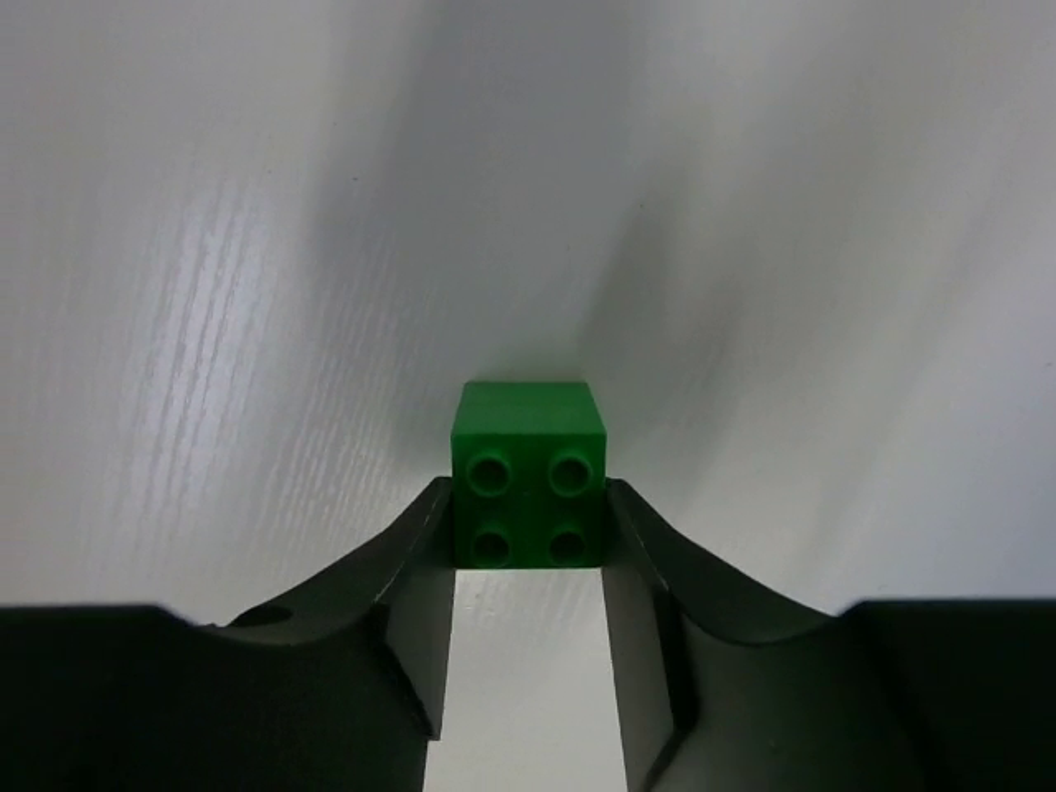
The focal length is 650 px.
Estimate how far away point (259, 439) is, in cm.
16.5
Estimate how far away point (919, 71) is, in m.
0.146
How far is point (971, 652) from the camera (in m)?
0.033
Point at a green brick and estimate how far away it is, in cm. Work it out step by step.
Location: (525, 438)
Edge pixels: (452, 476), (604, 476)
Apparent size = 604 - 452 = 152 px
Physical size ≈ 3.1 cm
Distance from the camera = focal length * physical size / apparent size = 650 * 3.1 / 152 = 13.3 cm
